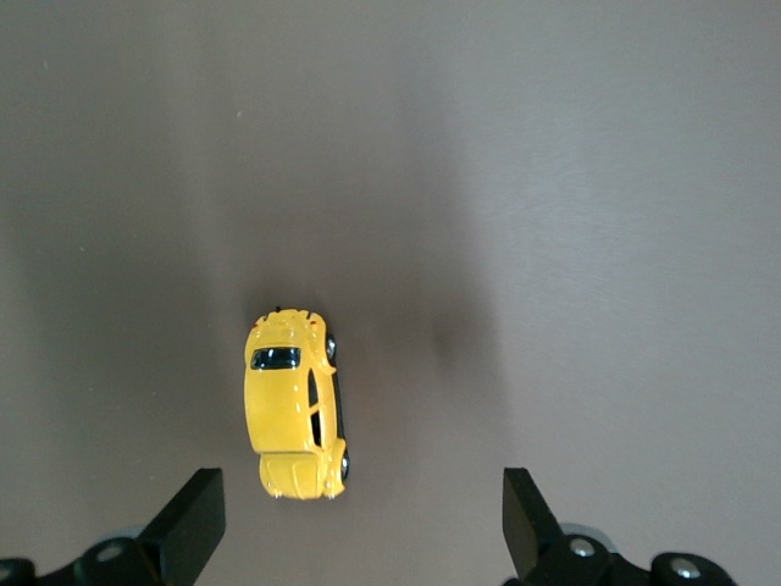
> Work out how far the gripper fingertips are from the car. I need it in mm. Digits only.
78
